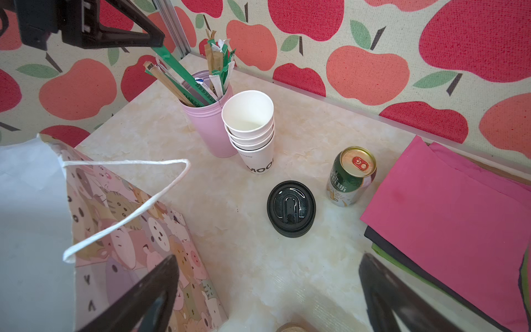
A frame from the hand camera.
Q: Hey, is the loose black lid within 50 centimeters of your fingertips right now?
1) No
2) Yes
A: 2)
